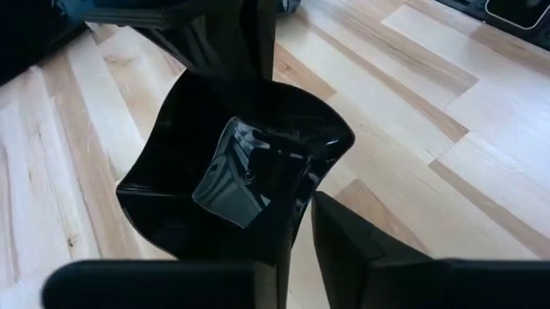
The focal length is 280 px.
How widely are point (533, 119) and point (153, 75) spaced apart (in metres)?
0.366

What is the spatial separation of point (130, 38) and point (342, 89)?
30.8 cm

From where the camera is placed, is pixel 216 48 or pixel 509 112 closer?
pixel 216 48

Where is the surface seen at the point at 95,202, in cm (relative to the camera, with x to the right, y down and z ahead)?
(-17.5, 4.4, 26.6)

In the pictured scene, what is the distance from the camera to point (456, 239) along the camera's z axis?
0.179m

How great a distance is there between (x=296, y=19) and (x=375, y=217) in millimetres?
234

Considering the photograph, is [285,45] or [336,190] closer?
[336,190]

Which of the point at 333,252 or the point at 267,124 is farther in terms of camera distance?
the point at 267,124

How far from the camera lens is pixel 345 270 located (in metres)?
0.069

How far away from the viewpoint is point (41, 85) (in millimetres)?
382

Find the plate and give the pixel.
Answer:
(268, 193)

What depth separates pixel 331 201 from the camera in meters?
0.095

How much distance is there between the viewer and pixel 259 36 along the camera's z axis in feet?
0.368

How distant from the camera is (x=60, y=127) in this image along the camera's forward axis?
13.05 inches

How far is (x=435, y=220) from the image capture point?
0.187 m

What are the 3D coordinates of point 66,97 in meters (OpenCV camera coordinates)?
(-0.271, -0.077, 0.355)

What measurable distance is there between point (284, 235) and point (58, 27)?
504mm

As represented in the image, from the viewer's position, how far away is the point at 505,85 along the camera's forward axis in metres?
0.217
